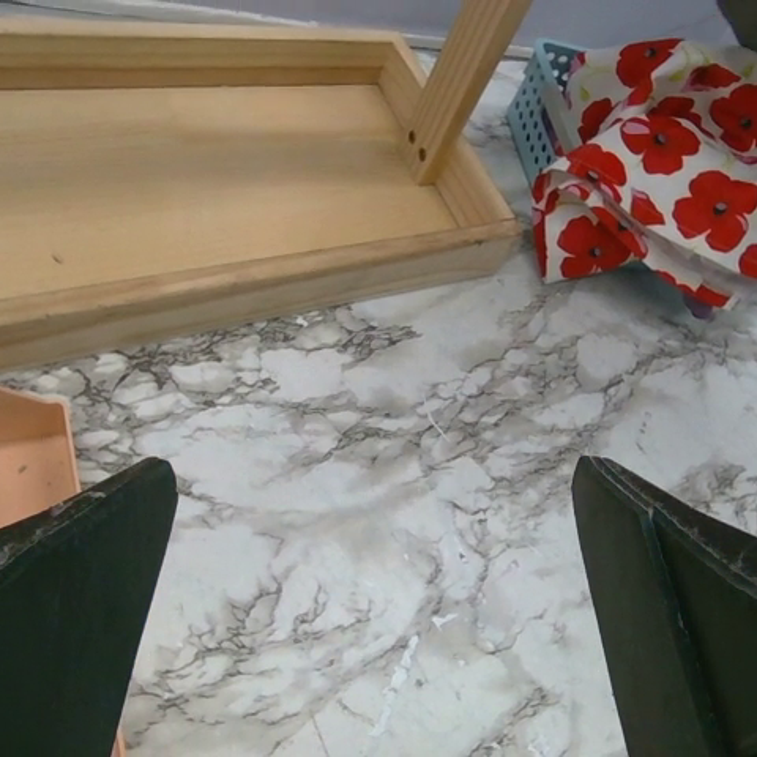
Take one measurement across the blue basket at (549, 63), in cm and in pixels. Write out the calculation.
Actual size ~ 12.2 cm
Opposite edges: (524, 171), (553, 41)
Apparent size = sqrt((553 - 524)**2 + (171 - 41)**2) = 133 px
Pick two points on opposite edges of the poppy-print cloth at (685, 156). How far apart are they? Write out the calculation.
Actual size ~ 19.4 cm
Opposite edges: (666, 279), (703, 45)
Apparent size = sqrt((703 - 666)**2 + (279 - 45)**2) = 237 px
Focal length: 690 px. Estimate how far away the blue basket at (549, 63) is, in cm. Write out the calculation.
Depth = focal length * actual size / apparent size = 690 * 12.2 / 133 = 63.3 cm
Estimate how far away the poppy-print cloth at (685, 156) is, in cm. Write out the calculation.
Depth = focal length * actual size / apparent size = 690 * 19.4 / 237 = 56.5 cm
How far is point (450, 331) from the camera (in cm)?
53.6
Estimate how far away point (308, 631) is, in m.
0.391
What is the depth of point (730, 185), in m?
0.520
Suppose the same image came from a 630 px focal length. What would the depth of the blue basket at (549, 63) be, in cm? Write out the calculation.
Depth = focal length * actual size / apparent size = 630 * 12.2 / 133 = 57.8 cm
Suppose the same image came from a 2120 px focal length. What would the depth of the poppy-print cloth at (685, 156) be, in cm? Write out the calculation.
Depth = focal length * actual size / apparent size = 2120 * 19.4 / 237 = 173.5 cm
